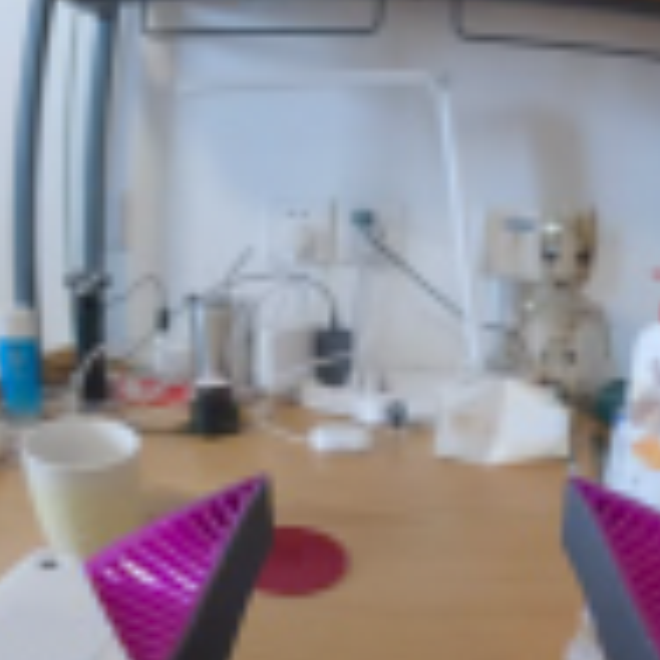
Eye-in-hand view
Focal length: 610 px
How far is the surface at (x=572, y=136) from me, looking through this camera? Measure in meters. Approx. 0.706 meters
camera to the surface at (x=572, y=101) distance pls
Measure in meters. Approx. 0.696 meters
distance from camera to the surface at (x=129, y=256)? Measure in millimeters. Approx. 829 millimeters
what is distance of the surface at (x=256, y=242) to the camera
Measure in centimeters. Approx. 79.6 centimeters
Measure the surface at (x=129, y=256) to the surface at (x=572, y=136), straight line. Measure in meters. Approx. 0.618 meters
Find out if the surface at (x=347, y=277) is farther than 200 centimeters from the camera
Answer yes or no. No
